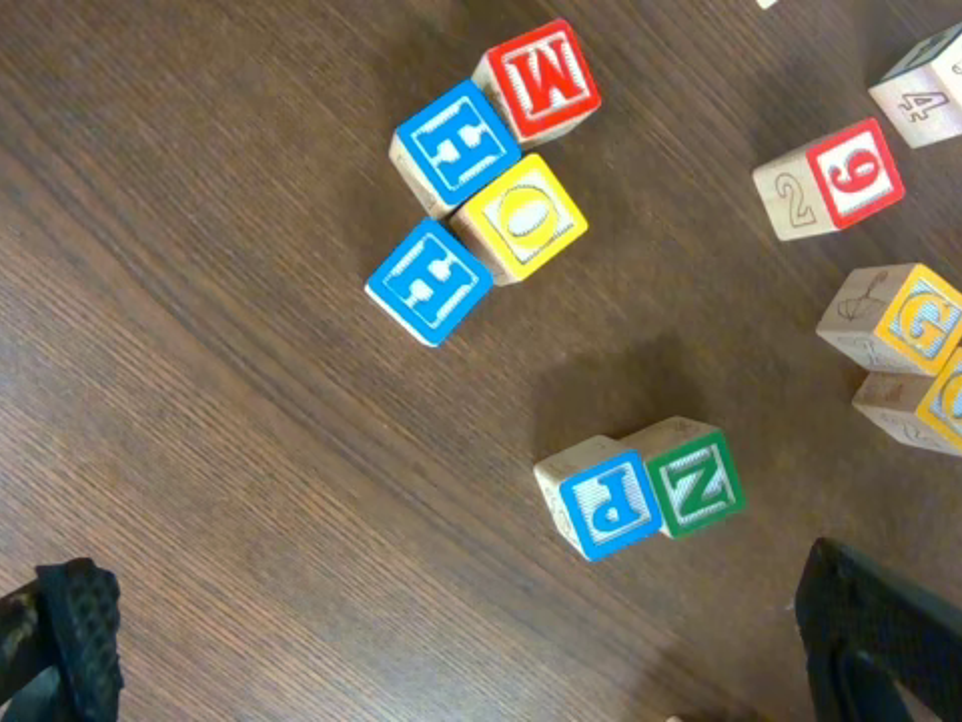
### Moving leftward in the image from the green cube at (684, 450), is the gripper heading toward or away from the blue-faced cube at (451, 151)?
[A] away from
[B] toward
[B]

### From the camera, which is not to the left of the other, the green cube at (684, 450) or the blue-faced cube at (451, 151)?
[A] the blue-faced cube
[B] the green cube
[B]

